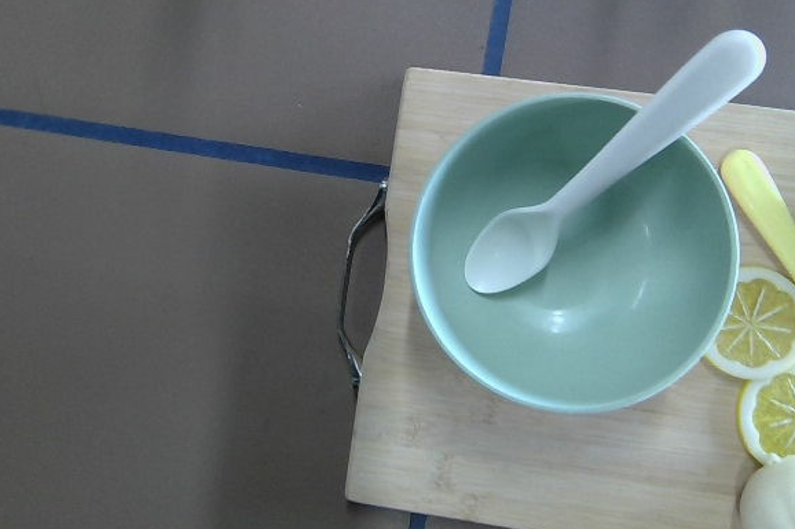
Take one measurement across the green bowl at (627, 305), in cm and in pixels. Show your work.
Physical span ≈ 13.4 cm
Edge pixels: (438, 167), (710, 341)
Span in the image = sqrt((710 - 438)^2 + (341 - 167)^2) = 323 px
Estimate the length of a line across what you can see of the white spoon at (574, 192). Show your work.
Physical span ≈ 16.0 cm
Edge pixels: (470, 286), (752, 34)
Span in the image = sqrt((752 - 470)^2 + (286 - 34)^2) = 378 px
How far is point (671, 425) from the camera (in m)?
0.335
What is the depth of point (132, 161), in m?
0.372
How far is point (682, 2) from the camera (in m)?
0.353
